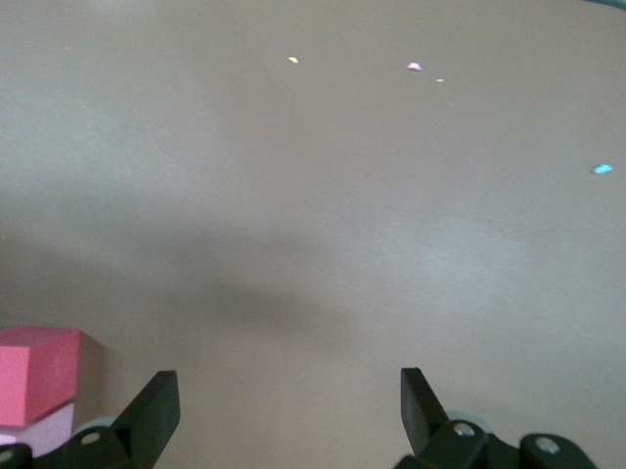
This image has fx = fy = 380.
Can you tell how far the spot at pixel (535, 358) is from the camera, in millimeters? Around 330 millimeters.
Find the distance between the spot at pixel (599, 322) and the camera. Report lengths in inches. Its depth is about 13.0 inches.
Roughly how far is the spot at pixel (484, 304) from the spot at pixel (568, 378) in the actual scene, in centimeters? Straight line: 9.8 centimeters.
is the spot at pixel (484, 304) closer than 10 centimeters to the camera Nope.
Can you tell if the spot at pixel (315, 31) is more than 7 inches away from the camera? Yep.
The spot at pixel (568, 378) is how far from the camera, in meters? It's 0.329 meters away.
